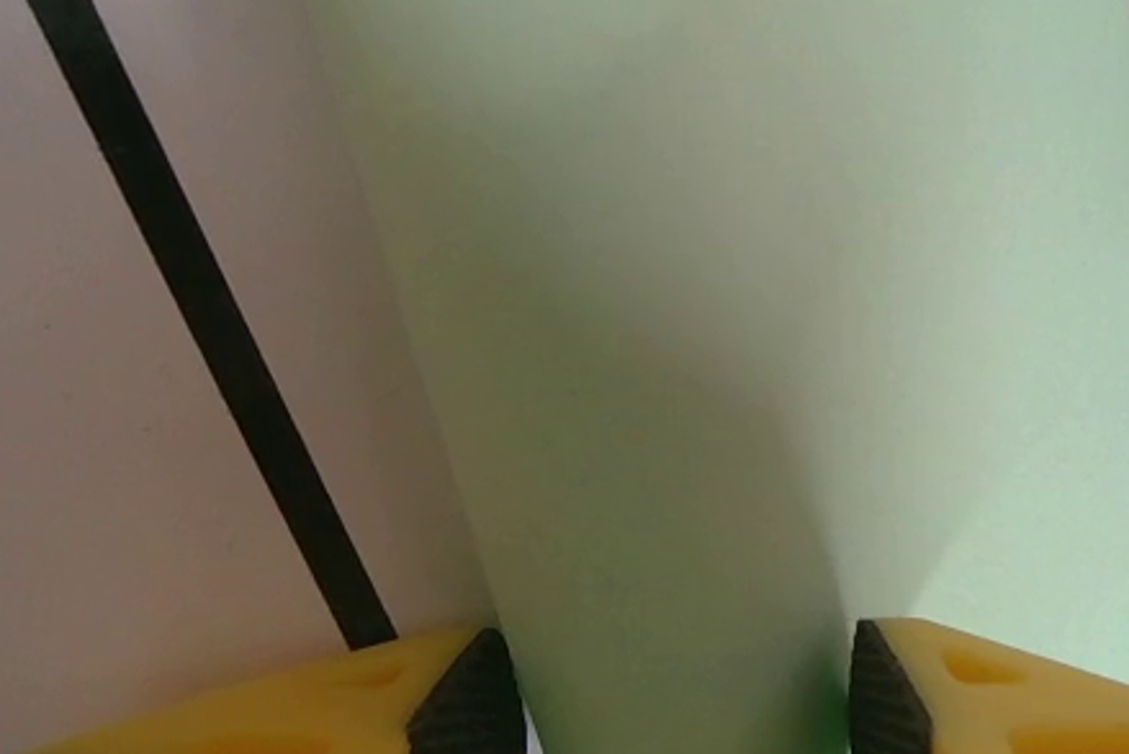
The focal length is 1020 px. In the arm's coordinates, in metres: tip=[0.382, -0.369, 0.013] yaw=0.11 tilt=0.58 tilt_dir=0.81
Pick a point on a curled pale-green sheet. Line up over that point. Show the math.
Curled pale-green sheet: at (721, 9)
Where the gripper would land: (657, 649)
Error right in the image ≈ 0.007 m
Error up in the image ≈ 0.060 m
Image right, in the arm's axes = (cos(yaw), sin(yaw)) = (cos(0.11), sin(0.11)) = (0.994, 0.110)
Image up, in the arm's axes = (-sin(yaw), cos(yaw)) = (-0.110, 0.994)
Move = error right × image right + error up × image up = 0.007 × (0.994, 0.110) + 0.060 × (-0.110, 0.994) = (0.000, 0.060) m
New position = tip + move = (0.382, -0.369) + (0.000, 0.060) = (0.382, -0.309) m
Distance to move = √(0.000² + 0.060²) = 0.060 m
Lined up before the move (within 0.02 m)? 0.060 ≥ 0.02, so no
